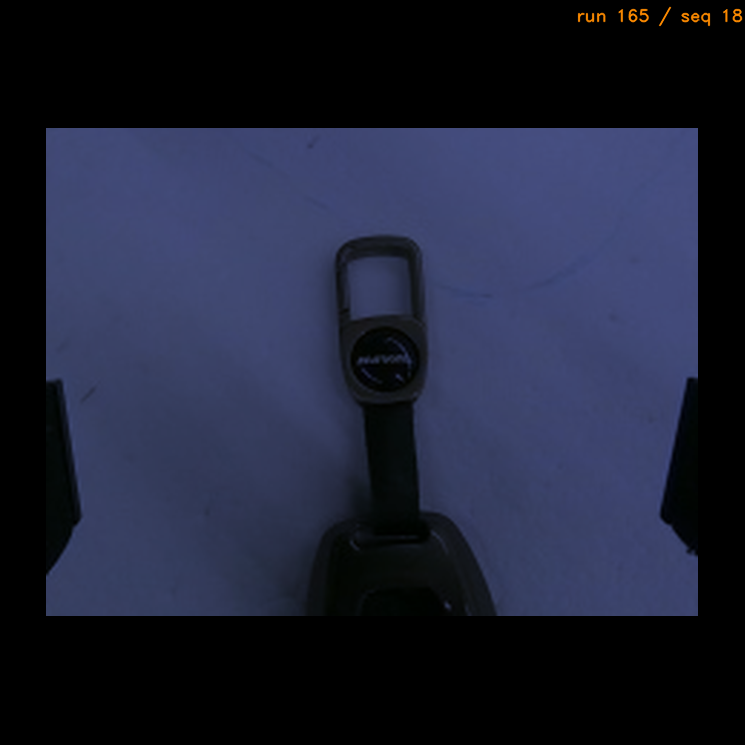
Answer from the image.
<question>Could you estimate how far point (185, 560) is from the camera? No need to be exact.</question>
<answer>approximately 14 centimetres</answer>
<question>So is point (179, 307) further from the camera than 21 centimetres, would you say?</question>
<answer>no</answer>
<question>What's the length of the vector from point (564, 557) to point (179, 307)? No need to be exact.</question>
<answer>approximately 11 centimetres</answer>
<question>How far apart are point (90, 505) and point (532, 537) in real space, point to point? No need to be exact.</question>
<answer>approximately 11 centimetres</answer>
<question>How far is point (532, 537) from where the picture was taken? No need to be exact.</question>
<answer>approximately 15 centimetres</answer>
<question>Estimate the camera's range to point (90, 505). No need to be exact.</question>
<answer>approximately 15 centimetres</answer>
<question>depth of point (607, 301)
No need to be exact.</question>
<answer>approximately 16 centimetres</answer>
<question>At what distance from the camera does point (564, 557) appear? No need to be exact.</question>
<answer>approximately 15 centimetres</answer>
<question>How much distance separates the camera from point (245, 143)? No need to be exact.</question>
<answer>approximately 17 centimetres</answer>
